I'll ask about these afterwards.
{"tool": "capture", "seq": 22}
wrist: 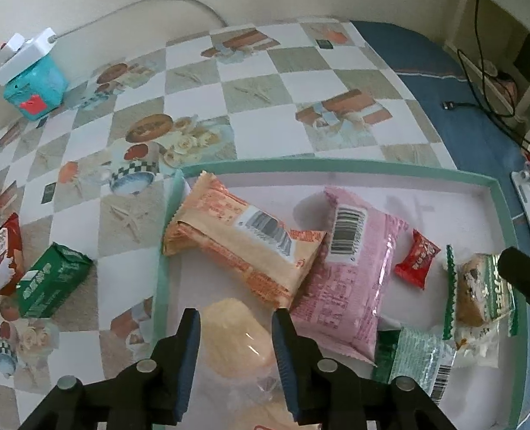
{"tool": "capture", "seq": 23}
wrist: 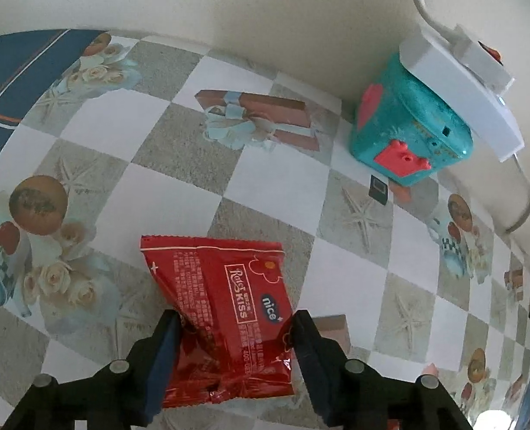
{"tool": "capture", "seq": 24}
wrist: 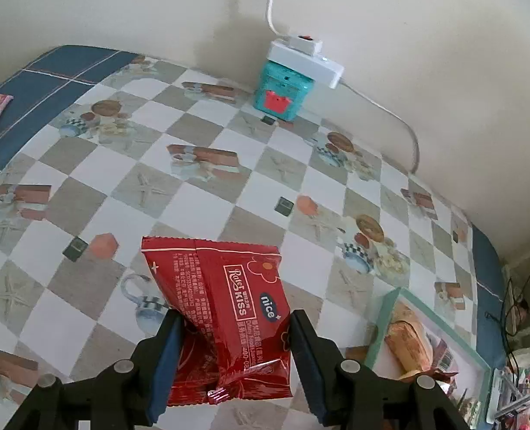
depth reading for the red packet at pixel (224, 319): 9.9 centimeters
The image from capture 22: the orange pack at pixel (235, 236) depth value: 14.7 centimeters
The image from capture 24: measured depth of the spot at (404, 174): 46.7 centimeters
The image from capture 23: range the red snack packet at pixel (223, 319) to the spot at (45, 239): 12.2 centimeters
